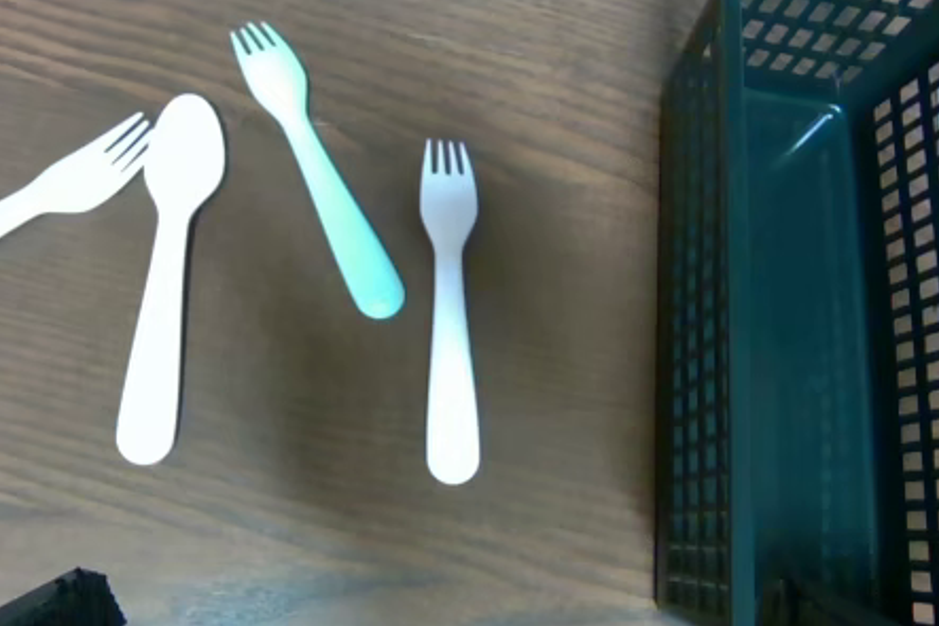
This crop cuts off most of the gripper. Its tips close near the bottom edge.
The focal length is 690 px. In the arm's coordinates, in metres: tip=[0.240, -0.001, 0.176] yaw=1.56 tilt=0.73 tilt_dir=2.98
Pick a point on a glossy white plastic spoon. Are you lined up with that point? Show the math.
Glossy white plastic spoon: pixel (185, 158)
Going straight down, the gripper lands at: (363, 572)
Offset right in the image: about -0.086 m
Offset up in the image: about 0.176 m
Image right, in the arm's axes = (cos(yaw), sin(yaw)) = (cos(1.56), sin(1.56)) = (0.011, 1.000)
Image up, in the arm's axes = (-sin(yaw), cos(yaw)) = (-1.000, 0.011)
Move = offset right * image right + offset up * image up = -0.086 * (0.011, 1.000) + 0.176 * (-1.000, 0.011) = (-0.177, -0.084) m
Goal = tip + move = (0.240, -0.001) + (-0.177, -0.084) = (0.063, -0.085) m
Distance to move = sqrt((-0.177)^2 + (-0.084)^2) = 0.196 m
Lined up (within 0.02 m)? 0.196 >= 0.02, so no
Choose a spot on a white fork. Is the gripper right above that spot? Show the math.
White fork: pixel (450, 204)
Going straight down, the gripper lands at: (363, 572)
Offset right in the image: about 0.033 m
Offset up in the image: about 0.161 m
Image right, in the arm's axes = (cos(yaw), sin(yaw)) = (cos(1.56), sin(1.56)) = (0.011, 1.000)
Image up, in the arm's axes = (-sin(yaw), cos(yaw)) = (-1.000, 0.011)
Move = offset right * image right + offset up * image up = 0.033 * (0.011, 1.000) + 0.161 * (-1.000, 0.011) = (-0.161, 0.035) m
Goal = tip + move = (0.240, -0.001) + (-0.161, 0.035) = (0.079, 0.034) m
Distance to move = sqrt((-0.161)^2 + 0.035^2) = 0.165 m
Lined up (within 0.02 m)? 0.165 >= 0.02, so no
